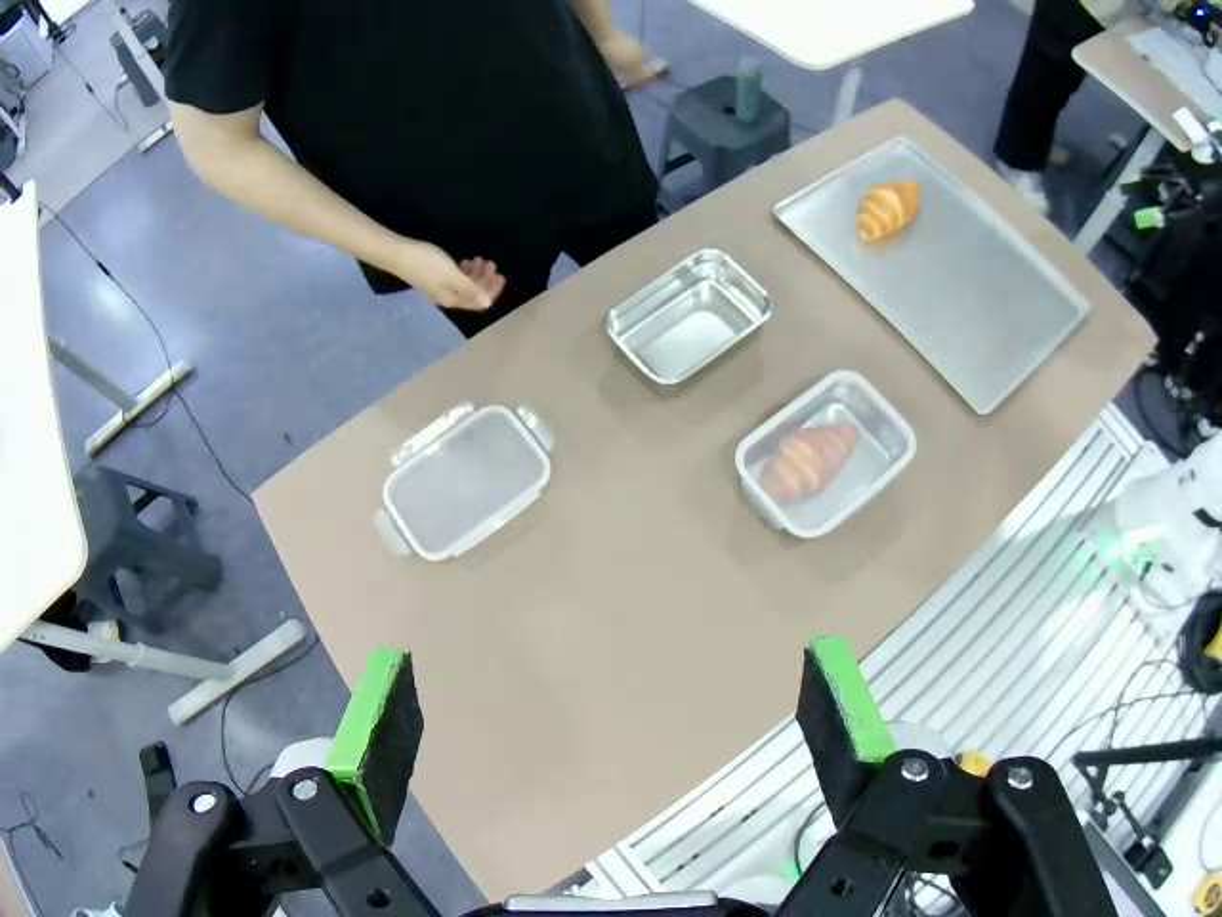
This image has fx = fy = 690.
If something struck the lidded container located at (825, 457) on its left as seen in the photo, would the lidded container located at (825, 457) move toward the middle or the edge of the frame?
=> The edge
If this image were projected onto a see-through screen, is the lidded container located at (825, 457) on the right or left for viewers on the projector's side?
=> Right
